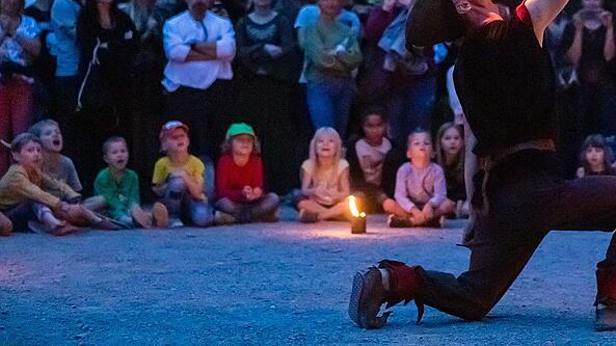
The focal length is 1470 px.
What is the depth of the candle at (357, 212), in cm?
982.0
